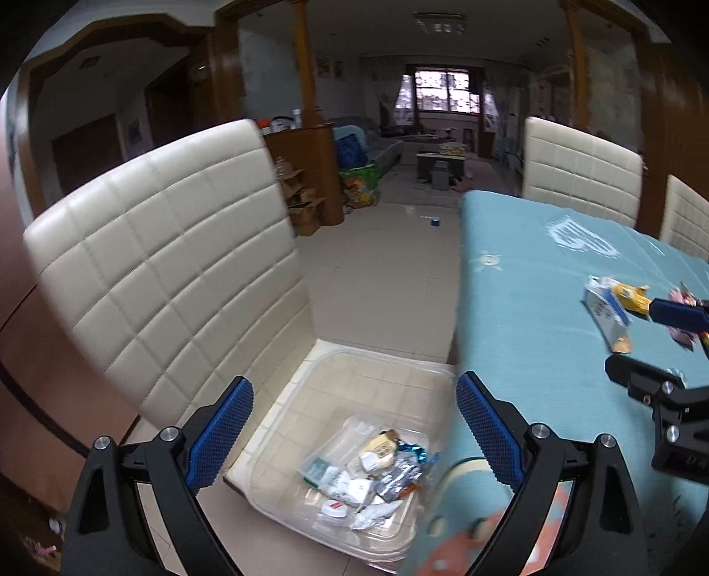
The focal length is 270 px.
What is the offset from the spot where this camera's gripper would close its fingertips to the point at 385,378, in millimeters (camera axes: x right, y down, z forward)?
(47, 85, 277)

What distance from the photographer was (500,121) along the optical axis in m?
3.933

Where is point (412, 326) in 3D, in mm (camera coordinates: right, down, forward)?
(282, 125, 1303)

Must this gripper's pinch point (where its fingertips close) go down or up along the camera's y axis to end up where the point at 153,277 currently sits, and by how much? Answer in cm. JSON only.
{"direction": "up", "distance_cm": 6.3}

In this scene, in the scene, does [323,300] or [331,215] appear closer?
[323,300]

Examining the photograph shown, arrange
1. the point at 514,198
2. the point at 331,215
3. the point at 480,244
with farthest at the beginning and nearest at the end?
the point at 331,215 → the point at 514,198 → the point at 480,244

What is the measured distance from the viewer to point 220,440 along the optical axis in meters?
0.077

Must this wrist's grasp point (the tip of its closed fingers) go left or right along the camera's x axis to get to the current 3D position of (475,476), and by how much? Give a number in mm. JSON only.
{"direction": "right", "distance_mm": 76}

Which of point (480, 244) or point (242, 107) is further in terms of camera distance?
point (242, 107)

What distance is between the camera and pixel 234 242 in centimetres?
37.3

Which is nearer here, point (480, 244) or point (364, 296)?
point (480, 244)

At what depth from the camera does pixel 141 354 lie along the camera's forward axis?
24.5 cm

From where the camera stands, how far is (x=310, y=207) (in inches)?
82.39

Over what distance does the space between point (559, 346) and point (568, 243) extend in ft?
0.819

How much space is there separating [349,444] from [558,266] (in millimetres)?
424

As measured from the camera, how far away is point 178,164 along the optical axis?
27.1 centimetres

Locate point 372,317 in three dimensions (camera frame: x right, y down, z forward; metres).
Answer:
(0.091, 0.085, 1.378)

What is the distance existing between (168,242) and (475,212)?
1.603ft

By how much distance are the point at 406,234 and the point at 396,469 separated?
1890mm

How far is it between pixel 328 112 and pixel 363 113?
1635 mm

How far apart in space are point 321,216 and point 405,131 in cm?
408.7

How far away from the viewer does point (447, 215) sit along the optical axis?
2298 mm

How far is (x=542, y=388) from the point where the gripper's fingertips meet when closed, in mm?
156

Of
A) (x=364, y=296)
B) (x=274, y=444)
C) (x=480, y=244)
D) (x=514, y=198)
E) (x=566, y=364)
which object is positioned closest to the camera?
(x=566, y=364)

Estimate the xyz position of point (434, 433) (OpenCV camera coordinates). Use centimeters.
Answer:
(13.6, 22.8, 41.5)

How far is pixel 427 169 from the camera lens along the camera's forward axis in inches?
115.88

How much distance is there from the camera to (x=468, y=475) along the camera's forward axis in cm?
13.6
